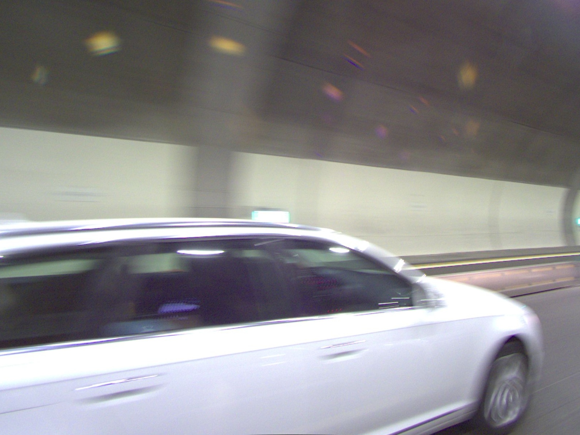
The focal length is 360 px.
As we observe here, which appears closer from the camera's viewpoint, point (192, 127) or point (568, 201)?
point (192, 127)

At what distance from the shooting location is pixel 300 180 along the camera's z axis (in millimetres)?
10671

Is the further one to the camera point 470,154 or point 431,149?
point 470,154

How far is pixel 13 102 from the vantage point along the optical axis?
23.1ft

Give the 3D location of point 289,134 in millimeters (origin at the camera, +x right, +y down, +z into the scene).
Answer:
(-29, -2226, 9988)

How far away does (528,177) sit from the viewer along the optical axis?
1662cm

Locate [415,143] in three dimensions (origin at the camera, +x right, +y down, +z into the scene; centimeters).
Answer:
(437, -246, 1236)

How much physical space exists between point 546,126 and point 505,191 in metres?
2.97

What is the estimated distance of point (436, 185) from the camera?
13.7 meters

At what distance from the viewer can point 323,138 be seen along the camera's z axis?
34.6 ft

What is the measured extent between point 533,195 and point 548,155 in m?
2.08

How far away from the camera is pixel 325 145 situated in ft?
34.9

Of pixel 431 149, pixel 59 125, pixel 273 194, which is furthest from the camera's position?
pixel 431 149

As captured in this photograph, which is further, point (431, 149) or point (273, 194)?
point (431, 149)

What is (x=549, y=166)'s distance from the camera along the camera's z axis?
16.9m

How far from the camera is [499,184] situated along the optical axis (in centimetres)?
1579

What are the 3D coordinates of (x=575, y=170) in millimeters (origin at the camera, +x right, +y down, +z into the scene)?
(14777, -2329, 18328)

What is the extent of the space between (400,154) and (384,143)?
904mm

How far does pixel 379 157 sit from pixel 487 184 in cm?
653

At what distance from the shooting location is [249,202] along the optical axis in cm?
994

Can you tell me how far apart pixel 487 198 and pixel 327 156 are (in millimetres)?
8899

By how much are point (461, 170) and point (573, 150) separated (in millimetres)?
7586

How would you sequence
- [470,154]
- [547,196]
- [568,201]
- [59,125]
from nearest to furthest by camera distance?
[59,125] < [470,154] < [547,196] < [568,201]
